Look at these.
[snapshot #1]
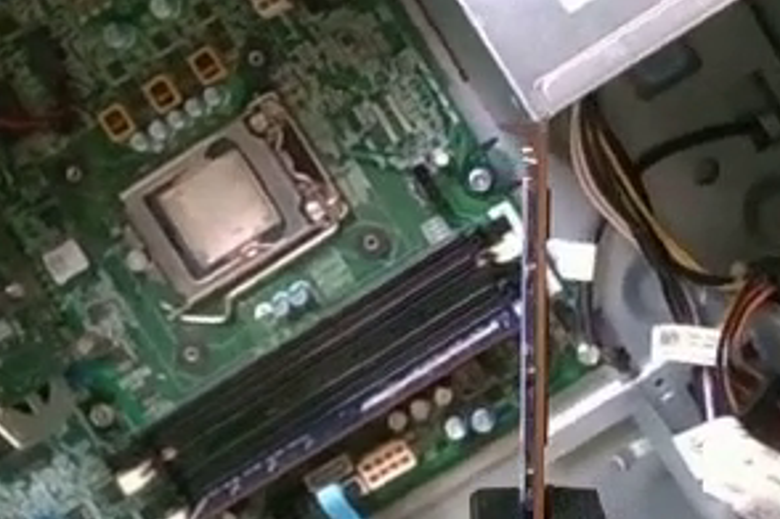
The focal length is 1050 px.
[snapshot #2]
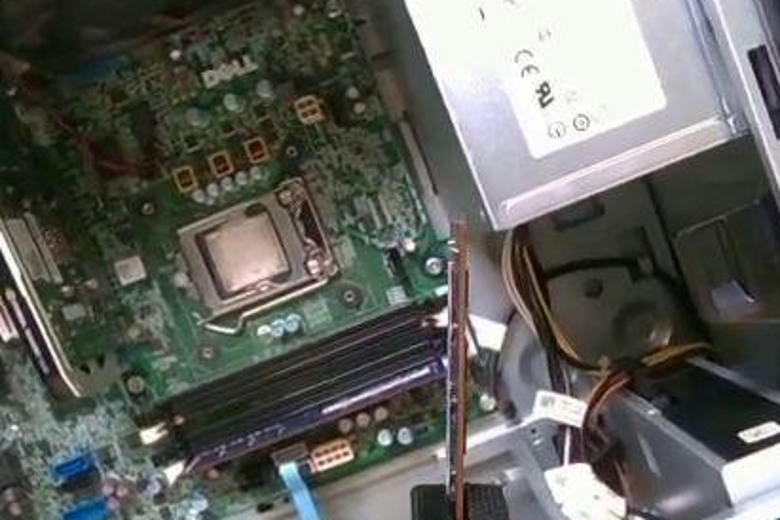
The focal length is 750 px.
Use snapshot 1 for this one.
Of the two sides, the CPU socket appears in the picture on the left.
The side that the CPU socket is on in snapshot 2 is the left.
